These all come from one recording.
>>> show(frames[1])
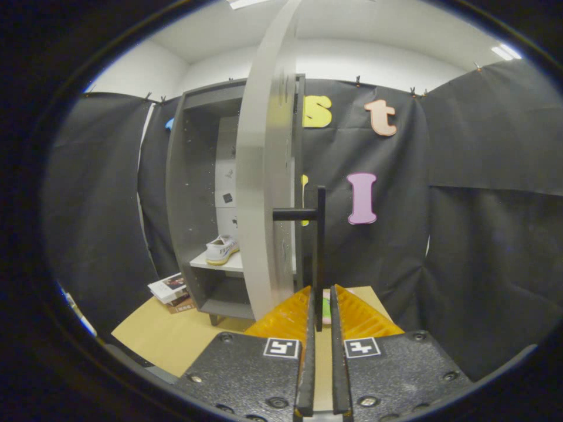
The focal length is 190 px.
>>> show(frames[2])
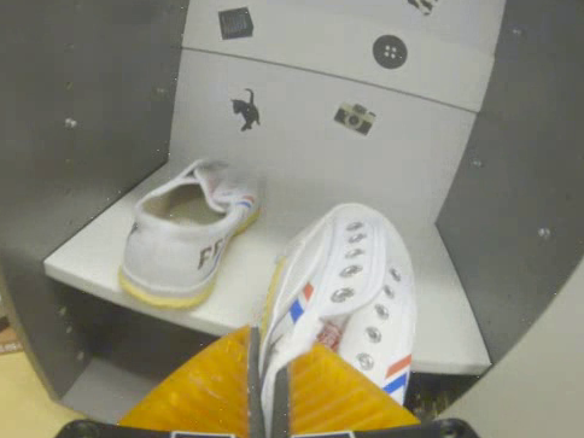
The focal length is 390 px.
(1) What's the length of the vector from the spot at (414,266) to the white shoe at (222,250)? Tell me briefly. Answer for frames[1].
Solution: It's about 109.0 centimeters.
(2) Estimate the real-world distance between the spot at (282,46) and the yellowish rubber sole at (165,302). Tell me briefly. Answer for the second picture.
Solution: Somewhere around 32.4 centimeters.
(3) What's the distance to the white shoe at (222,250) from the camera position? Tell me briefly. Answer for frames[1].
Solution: Estimated at 57.4 centimeters.
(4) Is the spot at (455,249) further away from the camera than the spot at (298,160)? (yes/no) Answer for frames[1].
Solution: yes
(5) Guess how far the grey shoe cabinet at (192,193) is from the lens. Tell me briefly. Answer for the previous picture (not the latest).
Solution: Somewhere near 62.7 centimeters.
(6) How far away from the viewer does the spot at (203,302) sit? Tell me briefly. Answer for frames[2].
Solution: 26.3 centimeters, roughly.
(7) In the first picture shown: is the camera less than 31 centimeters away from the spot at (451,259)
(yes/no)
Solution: no
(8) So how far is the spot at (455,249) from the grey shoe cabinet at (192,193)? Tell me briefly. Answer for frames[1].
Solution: 124.6 centimeters or so.
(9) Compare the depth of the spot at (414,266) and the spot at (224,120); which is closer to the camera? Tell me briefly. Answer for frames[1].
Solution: I'd say the spot at (224,120).
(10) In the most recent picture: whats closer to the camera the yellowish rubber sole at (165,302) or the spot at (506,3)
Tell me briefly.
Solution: The yellowish rubber sole at (165,302) is closer to the camera.
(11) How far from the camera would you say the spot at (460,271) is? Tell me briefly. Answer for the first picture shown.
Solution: That's 58.3 centimeters.
